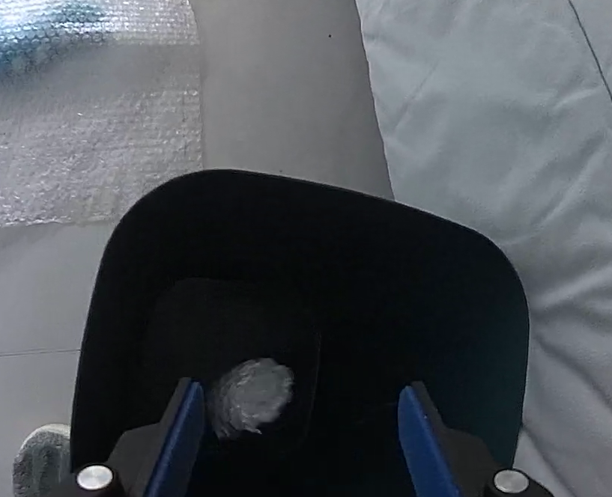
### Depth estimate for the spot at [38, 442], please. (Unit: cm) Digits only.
36.5

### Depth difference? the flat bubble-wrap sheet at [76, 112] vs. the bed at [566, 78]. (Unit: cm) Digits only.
25.6

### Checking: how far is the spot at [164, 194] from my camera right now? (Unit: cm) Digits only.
18.1

